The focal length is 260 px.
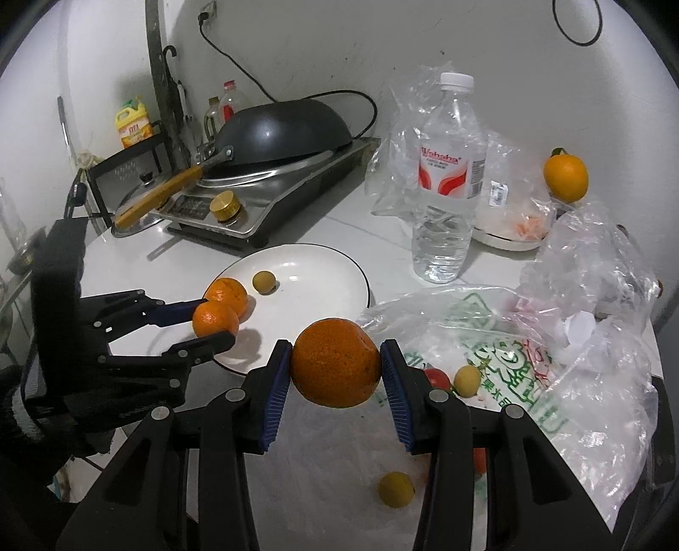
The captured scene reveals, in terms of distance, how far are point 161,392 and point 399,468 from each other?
16.7 centimetres

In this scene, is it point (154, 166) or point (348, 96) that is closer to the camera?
point (348, 96)

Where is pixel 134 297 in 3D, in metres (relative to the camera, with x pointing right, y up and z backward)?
(-0.176, -0.018, -0.179)

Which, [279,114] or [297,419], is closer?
[297,419]

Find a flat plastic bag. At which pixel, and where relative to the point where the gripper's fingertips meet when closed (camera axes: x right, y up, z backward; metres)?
(501, 339), offset (0.158, -0.024, -0.080)

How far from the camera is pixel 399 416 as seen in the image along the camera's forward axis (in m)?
0.079

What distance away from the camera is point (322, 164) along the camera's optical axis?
0.395 m

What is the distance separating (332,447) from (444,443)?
142 millimetres

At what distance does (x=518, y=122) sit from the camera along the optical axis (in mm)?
360

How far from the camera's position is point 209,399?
199 mm

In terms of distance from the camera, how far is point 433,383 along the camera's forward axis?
17.8cm

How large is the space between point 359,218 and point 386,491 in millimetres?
371

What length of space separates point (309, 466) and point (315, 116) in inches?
20.13

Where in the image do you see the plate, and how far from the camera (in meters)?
(314,293), 0.284 meters

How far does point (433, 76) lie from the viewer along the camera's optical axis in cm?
28.5

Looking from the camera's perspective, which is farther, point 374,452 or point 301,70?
point 301,70

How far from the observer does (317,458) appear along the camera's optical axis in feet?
0.518

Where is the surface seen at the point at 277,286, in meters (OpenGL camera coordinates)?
(-0.066, -0.011, -0.295)

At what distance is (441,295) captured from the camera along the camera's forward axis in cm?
22.0
